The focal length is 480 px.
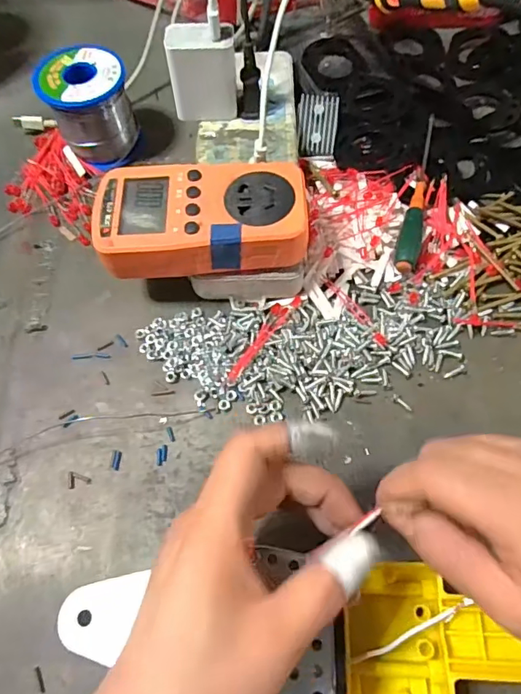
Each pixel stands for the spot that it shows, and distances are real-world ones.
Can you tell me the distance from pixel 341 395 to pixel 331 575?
135 millimetres

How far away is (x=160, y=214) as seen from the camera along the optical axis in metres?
0.287

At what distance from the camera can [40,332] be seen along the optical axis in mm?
325

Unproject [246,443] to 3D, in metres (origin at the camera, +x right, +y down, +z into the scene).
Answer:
(-0.006, 0.038, 0.187)

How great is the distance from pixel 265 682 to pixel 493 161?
1.255 feet

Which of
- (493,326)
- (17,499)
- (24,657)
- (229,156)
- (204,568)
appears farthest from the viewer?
(229,156)

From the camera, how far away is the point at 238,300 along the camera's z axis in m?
0.326

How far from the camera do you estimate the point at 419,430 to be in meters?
0.291

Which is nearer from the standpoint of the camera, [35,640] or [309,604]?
[309,604]

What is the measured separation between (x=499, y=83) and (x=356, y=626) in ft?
1.456

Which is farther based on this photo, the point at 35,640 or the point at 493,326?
the point at 493,326

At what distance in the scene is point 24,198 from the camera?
0.374 meters

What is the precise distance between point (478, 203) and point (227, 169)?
19.6 centimetres

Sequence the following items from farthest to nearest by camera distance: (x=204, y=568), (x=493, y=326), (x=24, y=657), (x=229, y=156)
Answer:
(x=229, y=156)
(x=493, y=326)
(x=24, y=657)
(x=204, y=568)

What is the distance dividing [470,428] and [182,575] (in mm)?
197

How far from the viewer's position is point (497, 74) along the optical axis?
42.2 cm

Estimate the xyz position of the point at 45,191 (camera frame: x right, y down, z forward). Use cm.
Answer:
(-16.8, -12.1, 37.4)

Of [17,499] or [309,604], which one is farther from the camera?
[17,499]

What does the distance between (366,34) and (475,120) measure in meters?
0.129

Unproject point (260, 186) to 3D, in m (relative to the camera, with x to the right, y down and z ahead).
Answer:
(0.000, -0.098, 0.291)

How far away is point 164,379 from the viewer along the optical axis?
1.011 ft

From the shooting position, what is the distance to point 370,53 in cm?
42.7

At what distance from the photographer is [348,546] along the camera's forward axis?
18.7 cm
